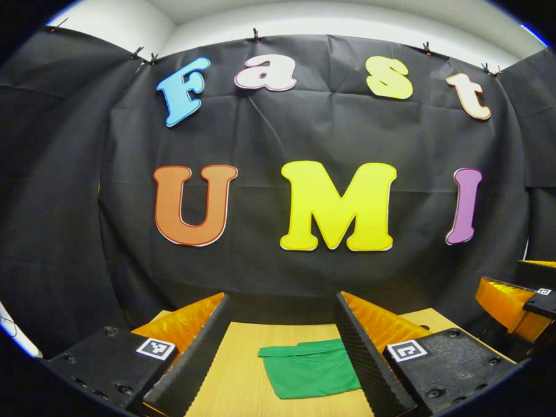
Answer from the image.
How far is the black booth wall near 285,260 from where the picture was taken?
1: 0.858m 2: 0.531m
2
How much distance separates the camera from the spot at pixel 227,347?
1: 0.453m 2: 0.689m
1
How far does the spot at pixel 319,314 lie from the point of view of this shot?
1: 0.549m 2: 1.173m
1
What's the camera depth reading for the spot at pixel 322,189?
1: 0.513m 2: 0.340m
1
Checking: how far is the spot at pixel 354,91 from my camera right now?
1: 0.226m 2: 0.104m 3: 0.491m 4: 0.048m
3
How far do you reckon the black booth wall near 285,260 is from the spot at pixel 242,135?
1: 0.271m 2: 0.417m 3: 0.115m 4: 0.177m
2
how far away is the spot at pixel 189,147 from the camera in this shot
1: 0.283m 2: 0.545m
2
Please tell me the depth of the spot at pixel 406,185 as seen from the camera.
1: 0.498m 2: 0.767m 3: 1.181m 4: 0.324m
1
